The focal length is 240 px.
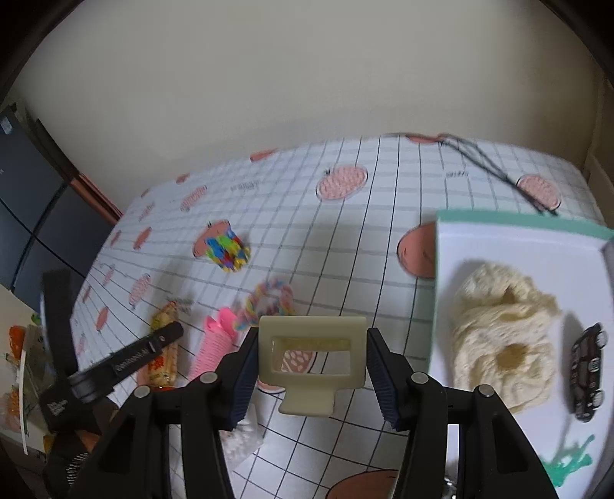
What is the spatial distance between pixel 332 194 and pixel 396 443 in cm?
26.2

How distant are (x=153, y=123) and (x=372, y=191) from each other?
2.176 feet

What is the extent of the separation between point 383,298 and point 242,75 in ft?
1.513

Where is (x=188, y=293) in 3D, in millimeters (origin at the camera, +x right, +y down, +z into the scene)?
(-162, 30, 281)

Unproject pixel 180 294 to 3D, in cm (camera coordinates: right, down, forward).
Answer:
(-17.9, 3.3, 28.7)

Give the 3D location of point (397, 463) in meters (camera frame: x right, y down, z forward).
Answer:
(0.060, 0.134, 0.115)

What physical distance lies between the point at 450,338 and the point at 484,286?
45 millimetres

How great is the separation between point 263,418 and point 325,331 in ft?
0.407

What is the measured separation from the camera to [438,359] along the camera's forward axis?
14.3 cm

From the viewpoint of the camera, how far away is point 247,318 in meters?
0.193

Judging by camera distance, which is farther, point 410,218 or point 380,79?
point 380,79

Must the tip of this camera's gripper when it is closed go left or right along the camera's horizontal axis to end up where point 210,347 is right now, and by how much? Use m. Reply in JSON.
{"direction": "left", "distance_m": 0.085}

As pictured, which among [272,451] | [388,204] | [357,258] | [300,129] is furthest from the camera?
[300,129]

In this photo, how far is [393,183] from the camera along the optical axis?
9.81 inches

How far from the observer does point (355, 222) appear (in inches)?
9.42

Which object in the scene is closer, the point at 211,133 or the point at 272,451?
the point at 272,451

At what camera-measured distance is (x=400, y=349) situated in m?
0.161

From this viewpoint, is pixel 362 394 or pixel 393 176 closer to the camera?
pixel 362 394

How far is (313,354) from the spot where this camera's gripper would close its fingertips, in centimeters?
6.3

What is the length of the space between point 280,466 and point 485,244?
0.833 feet

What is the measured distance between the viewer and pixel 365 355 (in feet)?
0.320

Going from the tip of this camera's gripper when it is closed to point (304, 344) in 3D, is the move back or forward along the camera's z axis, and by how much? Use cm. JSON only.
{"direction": "back", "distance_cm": 2.0}

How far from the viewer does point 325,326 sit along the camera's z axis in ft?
0.344

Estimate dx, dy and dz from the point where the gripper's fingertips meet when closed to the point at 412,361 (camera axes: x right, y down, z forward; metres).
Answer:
(0.073, 0.030, 0.023)

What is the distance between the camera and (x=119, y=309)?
0.347m

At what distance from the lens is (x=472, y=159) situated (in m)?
0.225

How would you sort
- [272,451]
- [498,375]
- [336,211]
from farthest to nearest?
1. [336,211]
2. [272,451]
3. [498,375]
